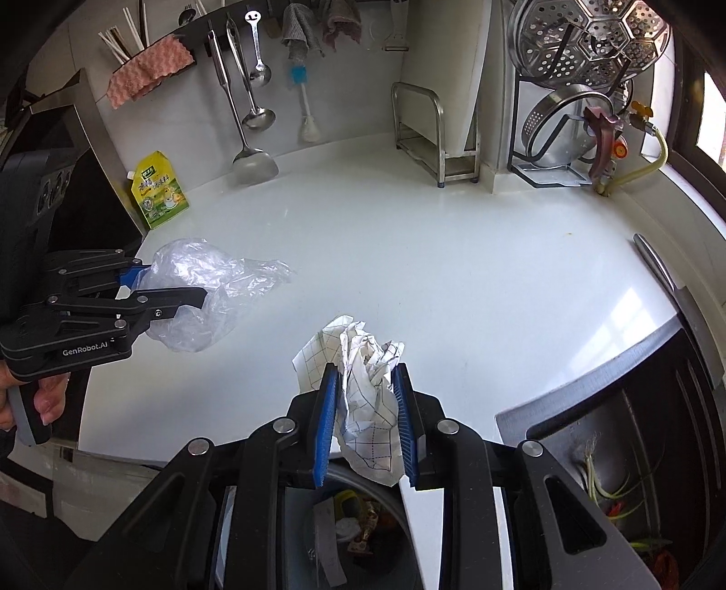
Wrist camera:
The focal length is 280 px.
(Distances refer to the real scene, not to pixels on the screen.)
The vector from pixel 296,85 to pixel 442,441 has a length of six hundred twenty-five millimetres.
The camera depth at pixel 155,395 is two hundred sixty-two millimetres.
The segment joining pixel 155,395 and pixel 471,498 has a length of three hundred sixty-two millimetres.
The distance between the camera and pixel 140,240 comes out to five hundred eight millimetres.
